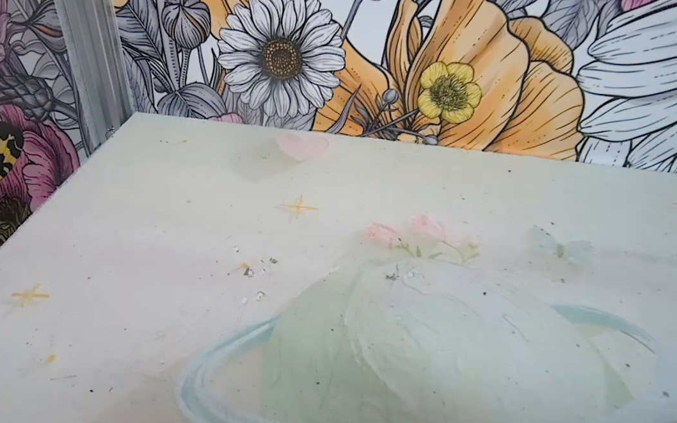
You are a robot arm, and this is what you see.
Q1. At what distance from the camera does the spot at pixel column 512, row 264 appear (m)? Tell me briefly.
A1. That's 0.320 m.

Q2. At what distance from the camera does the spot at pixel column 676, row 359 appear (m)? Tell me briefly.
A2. That's 0.271 m.

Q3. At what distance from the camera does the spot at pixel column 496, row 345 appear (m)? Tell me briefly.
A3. That's 0.263 m.

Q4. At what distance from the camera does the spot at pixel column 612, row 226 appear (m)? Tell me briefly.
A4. That's 0.366 m.

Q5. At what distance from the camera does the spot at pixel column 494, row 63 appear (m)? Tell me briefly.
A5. That's 0.426 m.

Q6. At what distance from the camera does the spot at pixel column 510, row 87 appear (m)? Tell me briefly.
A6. That's 0.437 m.

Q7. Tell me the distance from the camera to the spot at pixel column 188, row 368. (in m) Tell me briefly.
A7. Depth: 0.225 m.

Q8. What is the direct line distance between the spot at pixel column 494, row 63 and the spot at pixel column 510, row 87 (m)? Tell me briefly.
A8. approx 0.028 m

